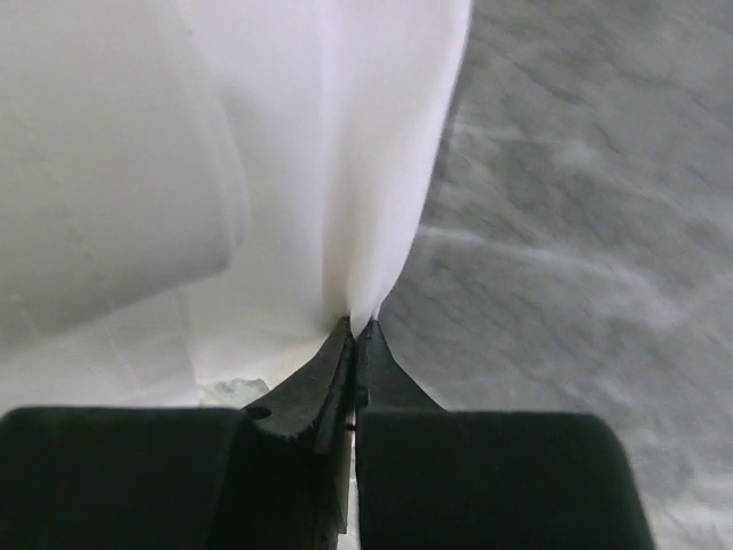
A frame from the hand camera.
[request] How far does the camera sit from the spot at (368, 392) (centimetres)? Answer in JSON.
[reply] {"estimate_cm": 8.6}
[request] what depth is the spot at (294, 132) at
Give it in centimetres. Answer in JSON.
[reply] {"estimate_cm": 12.3}
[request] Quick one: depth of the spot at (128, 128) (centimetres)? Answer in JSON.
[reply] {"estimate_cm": 13.5}
